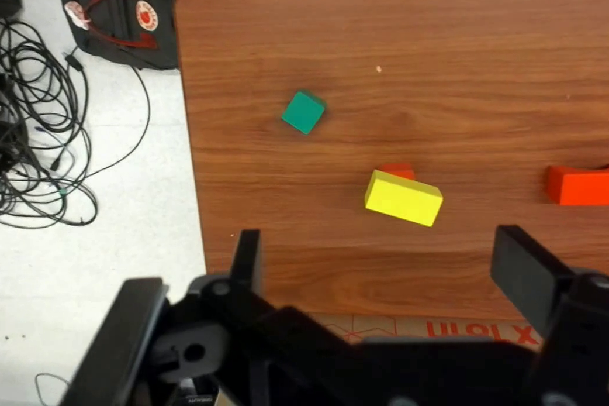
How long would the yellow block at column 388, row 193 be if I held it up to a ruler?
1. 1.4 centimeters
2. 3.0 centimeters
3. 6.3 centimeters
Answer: 3. 6.3 centimeters
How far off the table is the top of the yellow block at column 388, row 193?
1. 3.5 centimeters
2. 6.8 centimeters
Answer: 2. 6.8 centimeters
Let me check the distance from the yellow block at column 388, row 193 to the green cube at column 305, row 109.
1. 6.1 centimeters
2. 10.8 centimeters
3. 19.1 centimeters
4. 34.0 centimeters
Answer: 2. 10.8 centimeters
